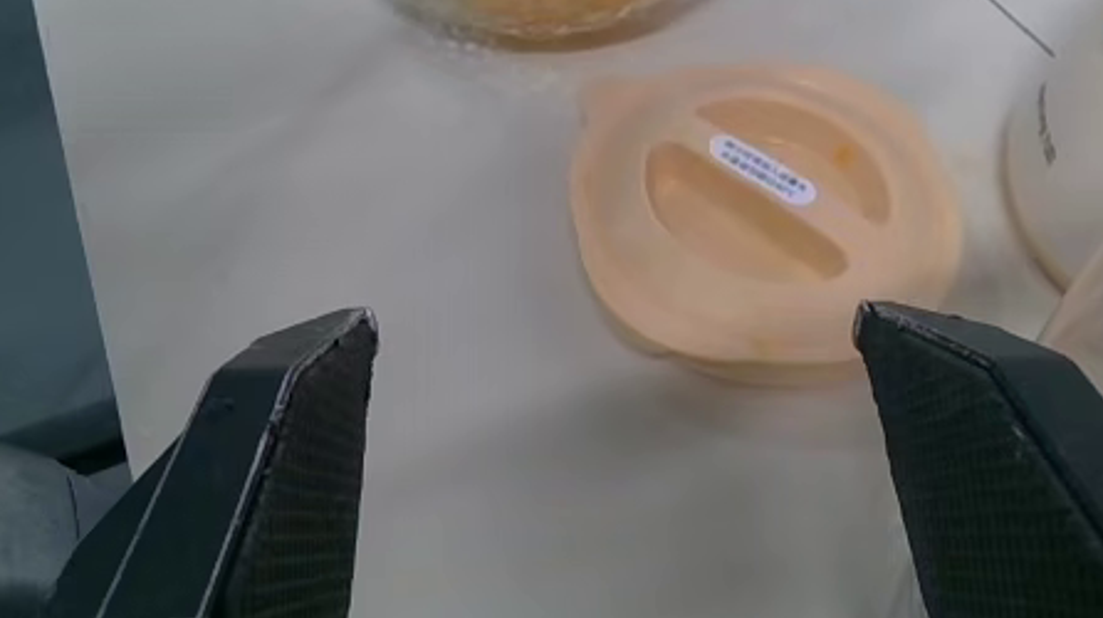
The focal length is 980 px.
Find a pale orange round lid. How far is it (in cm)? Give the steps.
Location: (753, 201)
Edges: (574, 224), (960, 224)
Apparent span = 960 − 574 = 386 px
Real span ≈ 12.3 cm
Distance from the camera = focal length × real span ÷ apparent span = 980 × 12.3 ÷ 386 = 31.2 cm
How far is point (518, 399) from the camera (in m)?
0.292
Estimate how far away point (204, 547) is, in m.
0.062
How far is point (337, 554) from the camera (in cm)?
8.2
